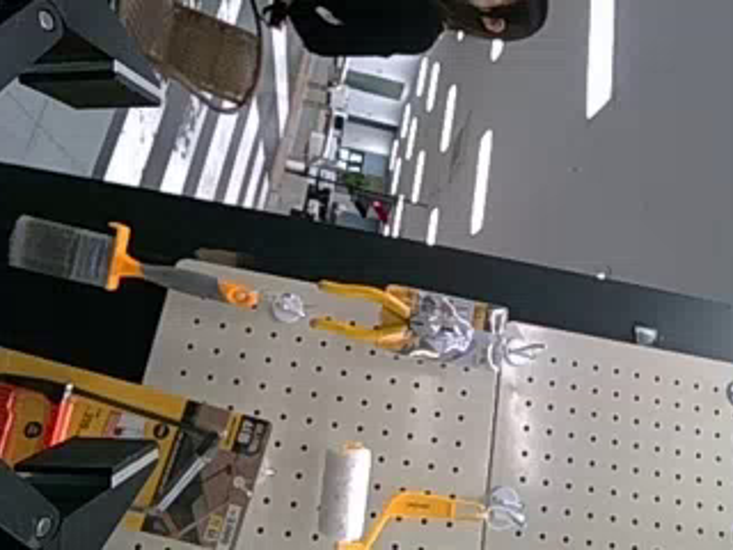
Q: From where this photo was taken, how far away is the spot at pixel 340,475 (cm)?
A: It's 44.5 centimeters away.
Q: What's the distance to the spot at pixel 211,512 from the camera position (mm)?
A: It's 462 millimeters away.
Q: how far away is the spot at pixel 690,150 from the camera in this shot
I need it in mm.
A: 2768 millimeters or so.
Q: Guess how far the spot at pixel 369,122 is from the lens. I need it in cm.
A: 410.3 centimeters from the camera.
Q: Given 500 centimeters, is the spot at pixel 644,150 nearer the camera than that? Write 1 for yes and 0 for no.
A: 1
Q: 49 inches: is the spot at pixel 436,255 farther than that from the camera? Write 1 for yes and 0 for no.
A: 0
